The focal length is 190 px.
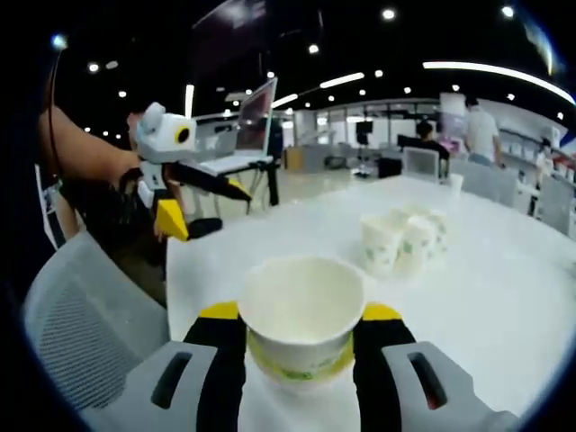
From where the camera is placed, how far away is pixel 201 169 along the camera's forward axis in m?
0.301

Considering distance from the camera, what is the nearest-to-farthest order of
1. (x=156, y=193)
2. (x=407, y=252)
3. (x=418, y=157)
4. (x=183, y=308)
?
(x=156, y=193) → (x=183, y=308) → (x=407, y=252) → (x=418, y=157)

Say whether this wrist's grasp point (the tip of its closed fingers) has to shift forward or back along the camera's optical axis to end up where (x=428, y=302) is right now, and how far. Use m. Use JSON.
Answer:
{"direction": "forward", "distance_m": 0.069}

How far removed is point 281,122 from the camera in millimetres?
5178

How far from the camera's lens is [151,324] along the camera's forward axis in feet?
0.580

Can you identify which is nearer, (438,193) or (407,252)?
(407,252)

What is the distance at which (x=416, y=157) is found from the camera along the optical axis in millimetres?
1882

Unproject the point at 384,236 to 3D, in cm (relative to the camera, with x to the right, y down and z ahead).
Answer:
(12.2, 2.4, 24.3)

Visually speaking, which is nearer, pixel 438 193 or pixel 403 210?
pixel 403 210

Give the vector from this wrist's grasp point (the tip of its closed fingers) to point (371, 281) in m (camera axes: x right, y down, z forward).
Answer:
(0.100, 0.039, 0.132)

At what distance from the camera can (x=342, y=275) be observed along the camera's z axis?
10.5 centimetres

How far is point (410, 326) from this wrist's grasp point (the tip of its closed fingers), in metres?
0.153

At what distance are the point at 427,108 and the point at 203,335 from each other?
590.8 cm

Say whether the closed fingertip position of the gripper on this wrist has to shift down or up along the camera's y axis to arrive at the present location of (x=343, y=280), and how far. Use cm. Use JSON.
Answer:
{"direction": "up", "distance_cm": 2.0}

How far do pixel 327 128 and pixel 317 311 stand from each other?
19.623 ft

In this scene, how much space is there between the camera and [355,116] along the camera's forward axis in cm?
492.1

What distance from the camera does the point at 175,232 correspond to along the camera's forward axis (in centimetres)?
19.0

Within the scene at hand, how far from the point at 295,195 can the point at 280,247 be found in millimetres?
3028

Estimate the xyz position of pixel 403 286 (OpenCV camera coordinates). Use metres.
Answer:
(0.158, 0.101, 0.238)

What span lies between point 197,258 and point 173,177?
16.6 cm

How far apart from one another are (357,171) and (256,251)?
193.85 inches

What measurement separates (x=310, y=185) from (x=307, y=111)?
2.932 m

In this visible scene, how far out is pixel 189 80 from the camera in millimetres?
2890

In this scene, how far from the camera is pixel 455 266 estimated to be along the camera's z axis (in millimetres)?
248

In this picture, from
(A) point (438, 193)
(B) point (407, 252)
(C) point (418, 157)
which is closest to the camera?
(B) point (407, 252)

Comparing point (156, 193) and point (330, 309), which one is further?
point (156, 193)

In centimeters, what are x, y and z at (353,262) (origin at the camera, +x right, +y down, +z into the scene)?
(9.6, 7.4, 30.8)
